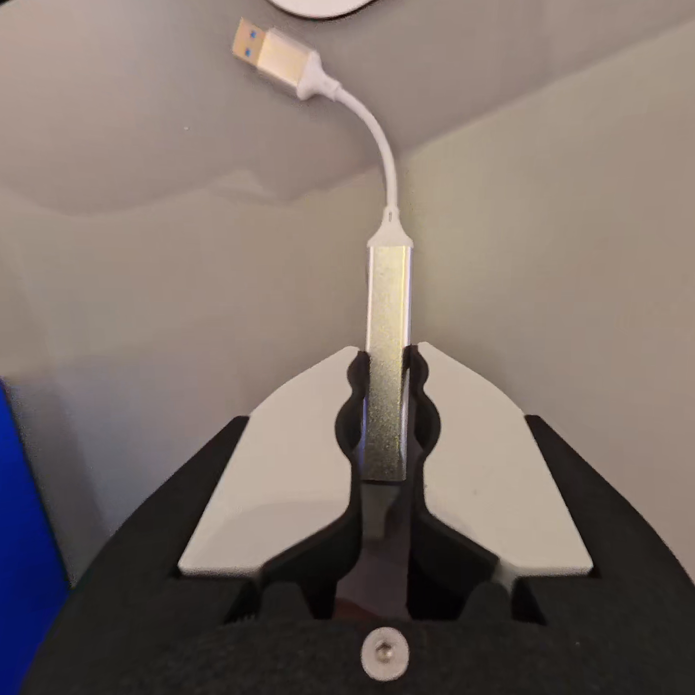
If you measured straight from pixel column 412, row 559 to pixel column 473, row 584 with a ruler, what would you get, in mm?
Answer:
About 82 mm.
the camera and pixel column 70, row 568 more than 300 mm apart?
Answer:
No.
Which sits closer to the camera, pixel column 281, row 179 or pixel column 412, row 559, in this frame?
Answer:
Pixel column 412, row 559.
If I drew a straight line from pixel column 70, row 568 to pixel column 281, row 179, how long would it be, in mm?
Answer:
About 166 mm.
